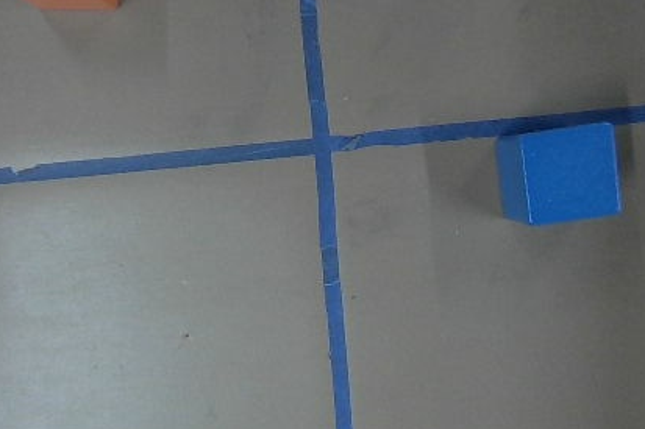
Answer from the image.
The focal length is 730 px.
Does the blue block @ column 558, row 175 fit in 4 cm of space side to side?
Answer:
no
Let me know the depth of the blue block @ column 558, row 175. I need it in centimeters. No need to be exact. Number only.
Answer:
38
